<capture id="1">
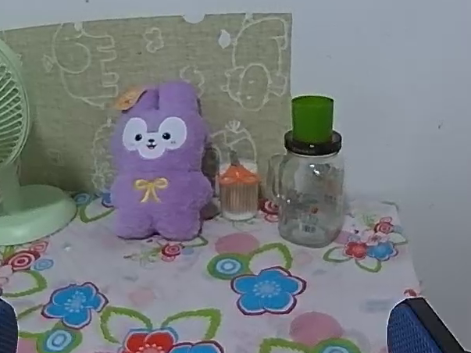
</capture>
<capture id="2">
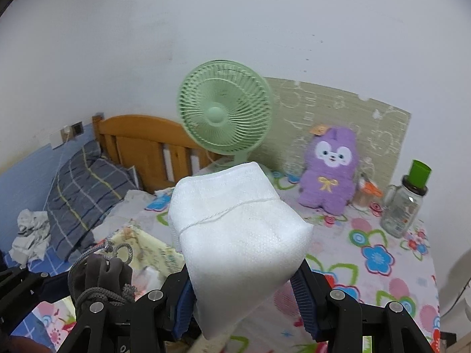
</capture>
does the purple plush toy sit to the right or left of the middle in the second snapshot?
right
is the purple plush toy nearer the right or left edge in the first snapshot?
left
